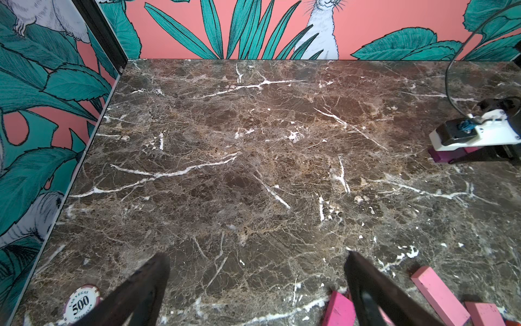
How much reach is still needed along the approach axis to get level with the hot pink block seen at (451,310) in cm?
6.7
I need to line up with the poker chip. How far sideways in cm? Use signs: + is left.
22.1
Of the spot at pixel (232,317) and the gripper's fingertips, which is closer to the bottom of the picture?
The spot at pixel (232,317).
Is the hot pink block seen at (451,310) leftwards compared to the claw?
No.
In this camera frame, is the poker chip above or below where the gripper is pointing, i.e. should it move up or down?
down
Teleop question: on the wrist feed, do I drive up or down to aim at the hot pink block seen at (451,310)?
down
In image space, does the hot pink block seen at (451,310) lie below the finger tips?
Yes.
